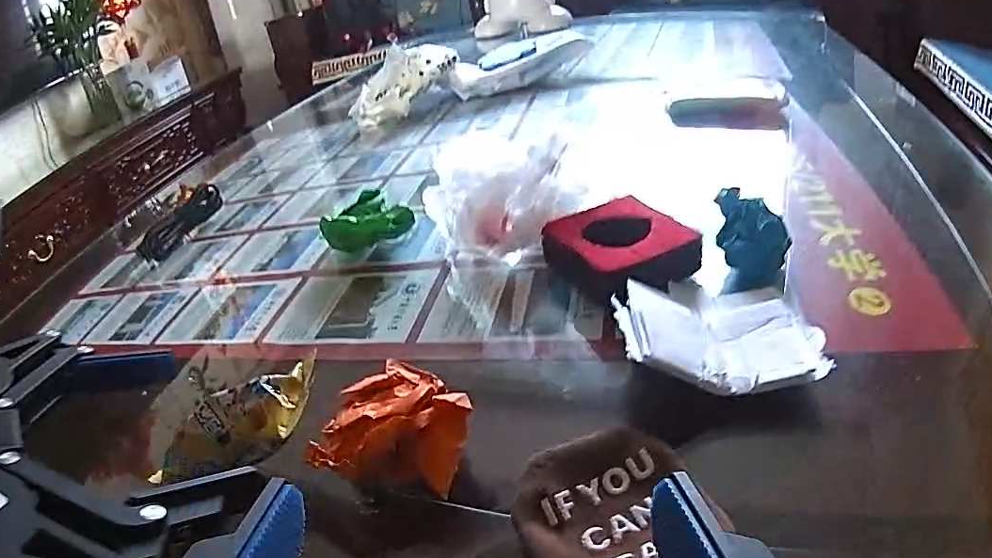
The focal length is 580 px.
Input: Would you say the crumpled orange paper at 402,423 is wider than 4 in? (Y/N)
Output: N.
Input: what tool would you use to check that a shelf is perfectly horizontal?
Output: a spirit level
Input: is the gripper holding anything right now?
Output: no, its blue-tipped jaws are open and nothing is gripped between them.
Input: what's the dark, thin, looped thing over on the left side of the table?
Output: it looks like a bundled-up black cable.
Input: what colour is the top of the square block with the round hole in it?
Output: red
